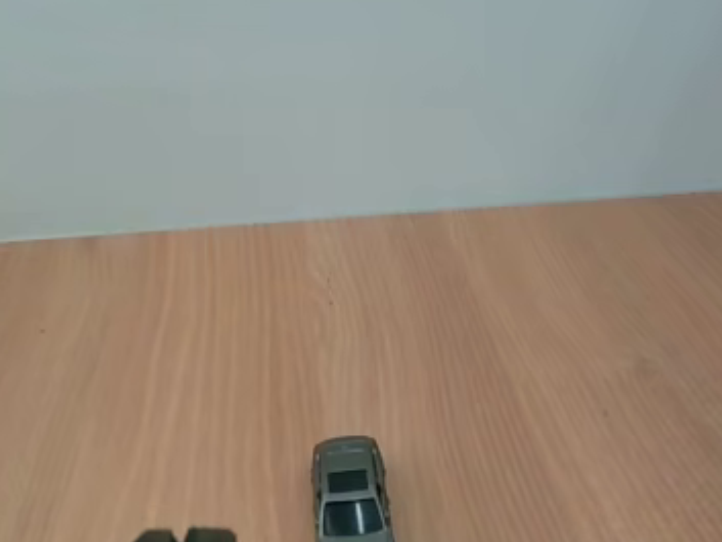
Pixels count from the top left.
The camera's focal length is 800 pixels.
In this image, the depth of the spot at column 348, row 195 is roughly 49.0 cm.
The distance from the camera to the spot at column 635, row 84 is 48.2 cm.
The estimated distance from the spot at column 536, row 56 to the spot at column 696, row 113 is 10.7 cm.
The spot at column 403, row 377 and the spot at column 242, row 401 are 7.3 cm apart.
